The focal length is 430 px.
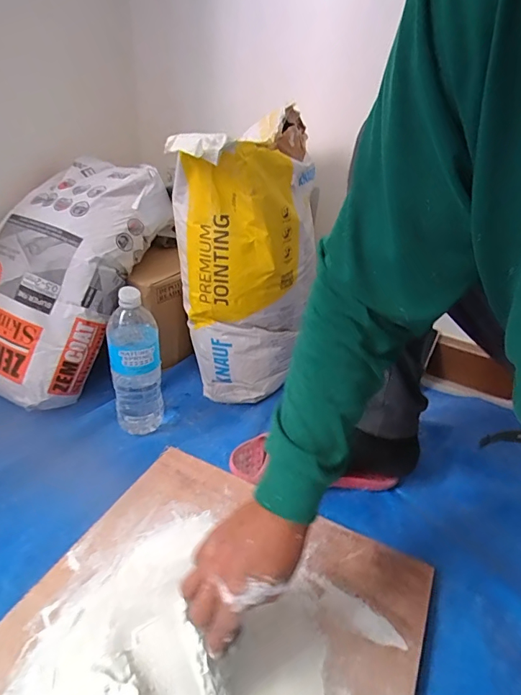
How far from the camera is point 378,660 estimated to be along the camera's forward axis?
472mm

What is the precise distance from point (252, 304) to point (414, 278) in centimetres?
42.2

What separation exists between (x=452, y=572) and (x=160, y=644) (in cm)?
38.1

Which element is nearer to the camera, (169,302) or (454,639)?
(454,639)

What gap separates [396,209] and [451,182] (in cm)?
4.8

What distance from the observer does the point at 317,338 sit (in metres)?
0.410

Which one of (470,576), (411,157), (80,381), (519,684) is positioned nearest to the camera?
(411,157)

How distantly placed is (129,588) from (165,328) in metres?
0.472

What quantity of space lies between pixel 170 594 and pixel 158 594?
0.014 m

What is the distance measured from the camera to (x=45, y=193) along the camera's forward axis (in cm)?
81.4

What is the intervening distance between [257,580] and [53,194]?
73.7cm

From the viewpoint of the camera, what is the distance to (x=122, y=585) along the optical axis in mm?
518

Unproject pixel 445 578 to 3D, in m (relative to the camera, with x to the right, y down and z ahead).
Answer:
(0.244, 0.304, 0.572)

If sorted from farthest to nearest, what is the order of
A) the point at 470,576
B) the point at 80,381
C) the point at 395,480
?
the point at 80,381
the point at 395,480
the point at 470,576

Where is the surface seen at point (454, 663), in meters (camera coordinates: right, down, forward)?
(0.217, 0.354, 0.484)

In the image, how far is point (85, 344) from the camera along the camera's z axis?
0.758m

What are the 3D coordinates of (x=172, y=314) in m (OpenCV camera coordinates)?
(-0.173, -0.066, 0.850)

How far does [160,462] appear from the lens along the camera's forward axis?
0.673m

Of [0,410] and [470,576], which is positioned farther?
[0,410]

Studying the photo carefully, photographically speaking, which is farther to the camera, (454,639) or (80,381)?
(80,381)

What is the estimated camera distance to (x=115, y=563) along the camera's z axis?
54.0cm

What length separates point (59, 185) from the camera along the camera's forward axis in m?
0.808

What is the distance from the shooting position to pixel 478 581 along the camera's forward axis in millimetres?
565
